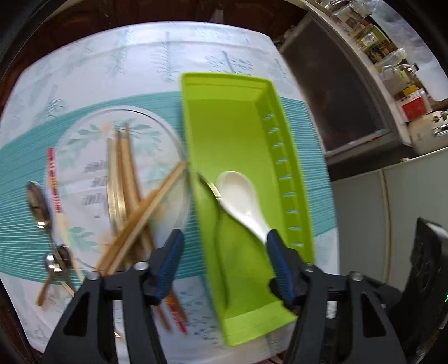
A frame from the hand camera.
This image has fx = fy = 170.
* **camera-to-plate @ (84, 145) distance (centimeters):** 15.4
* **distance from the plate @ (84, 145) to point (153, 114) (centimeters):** 9.7
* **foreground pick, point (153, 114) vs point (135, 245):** point (135, 245)
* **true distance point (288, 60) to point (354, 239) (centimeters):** 80.3
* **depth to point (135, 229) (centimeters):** 14.8
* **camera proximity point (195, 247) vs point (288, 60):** point (195, 247)
